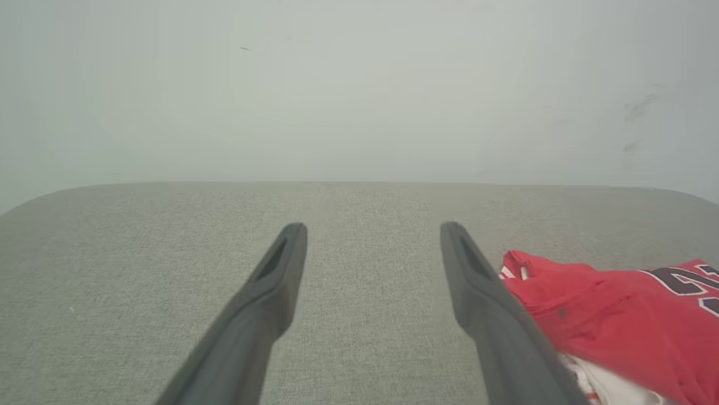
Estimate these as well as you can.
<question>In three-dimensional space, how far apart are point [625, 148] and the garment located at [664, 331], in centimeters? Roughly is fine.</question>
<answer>77cm</answer>
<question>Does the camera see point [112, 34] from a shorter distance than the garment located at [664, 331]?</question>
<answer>no</answer>
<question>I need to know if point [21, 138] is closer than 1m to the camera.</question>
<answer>yes</answer>
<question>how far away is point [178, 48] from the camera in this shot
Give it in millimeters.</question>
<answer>570mm</answer>
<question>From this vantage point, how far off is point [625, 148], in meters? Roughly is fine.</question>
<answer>0.79m</answer>
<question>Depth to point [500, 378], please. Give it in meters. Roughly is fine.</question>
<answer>0.06m</answer>
